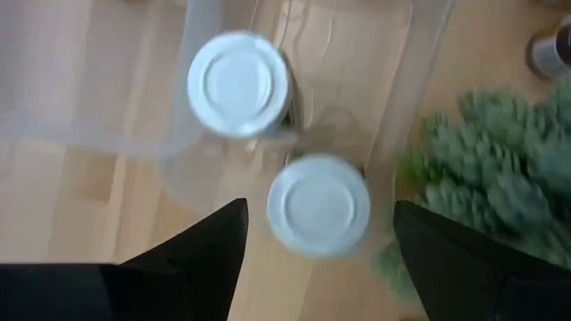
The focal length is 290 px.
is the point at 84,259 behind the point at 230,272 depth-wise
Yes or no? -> Yes.
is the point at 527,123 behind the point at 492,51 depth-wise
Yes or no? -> No.
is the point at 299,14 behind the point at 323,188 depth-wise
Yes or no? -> Yes.
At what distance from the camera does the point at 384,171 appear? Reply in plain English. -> By my estimate, the point at 384,171 is 231 mm from the camera.
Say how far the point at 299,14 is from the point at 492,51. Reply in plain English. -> The vector from the point at 299,14 to the point at 492,51 has a length of 151 mm.
